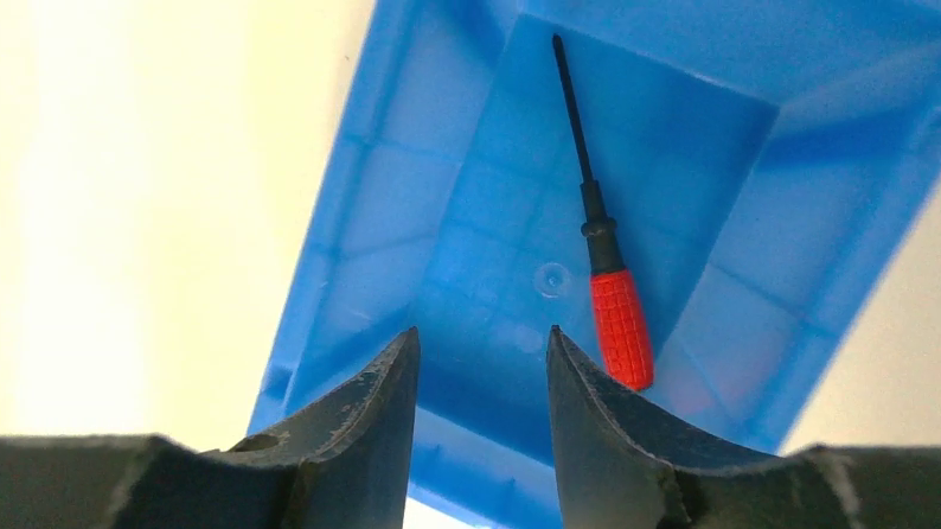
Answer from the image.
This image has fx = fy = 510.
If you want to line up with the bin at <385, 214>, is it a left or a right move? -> left
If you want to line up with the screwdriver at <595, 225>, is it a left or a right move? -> right
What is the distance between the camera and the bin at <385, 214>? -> 0.184m
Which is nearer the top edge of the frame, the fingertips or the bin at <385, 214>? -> the bin at <385, 214>
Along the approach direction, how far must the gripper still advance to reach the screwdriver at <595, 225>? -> 0.088m
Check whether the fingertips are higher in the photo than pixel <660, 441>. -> yes
